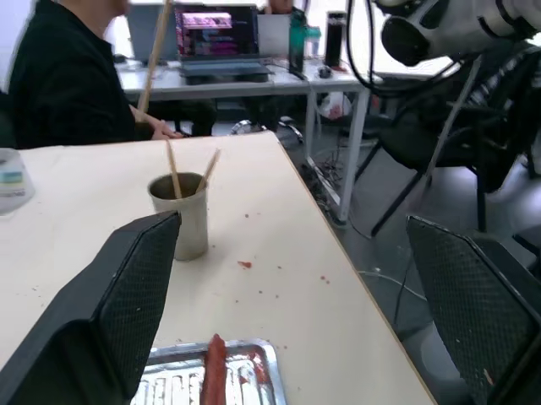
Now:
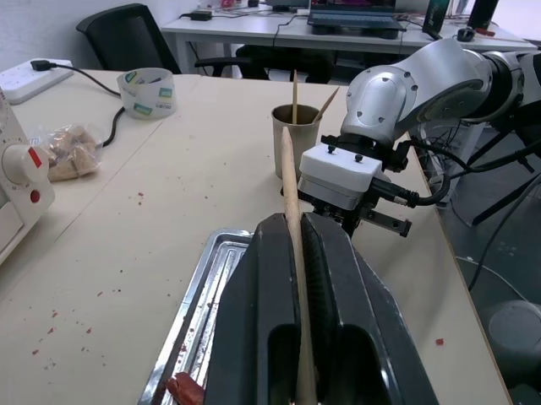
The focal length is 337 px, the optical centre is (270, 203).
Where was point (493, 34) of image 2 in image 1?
[345, 69]
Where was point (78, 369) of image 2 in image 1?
out of view
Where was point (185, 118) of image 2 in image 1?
[46, 204]
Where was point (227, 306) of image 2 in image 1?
on the gripper
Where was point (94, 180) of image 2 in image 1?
out of view
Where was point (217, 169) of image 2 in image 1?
hidden
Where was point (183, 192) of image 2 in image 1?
hidden
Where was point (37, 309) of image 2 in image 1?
out of view
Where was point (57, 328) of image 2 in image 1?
out of view
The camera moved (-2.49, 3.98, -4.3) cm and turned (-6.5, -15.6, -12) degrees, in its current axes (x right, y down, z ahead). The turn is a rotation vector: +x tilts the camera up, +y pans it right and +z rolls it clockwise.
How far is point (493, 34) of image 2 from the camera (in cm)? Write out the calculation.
Match in image 1: (345, 69)
Lens distortion: small
With the camera's turn undone = (345, 69) rotated by (6.5, 15.6, 12) degrees = (495, 35)
Parallax in x = 495 - 493 = 2 px, too small to triangulate
Depth: about 139.5 cm
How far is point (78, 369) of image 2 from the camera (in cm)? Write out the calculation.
Match in image 1: out of view, so can't triangulate
Depth: about 25.4 cm
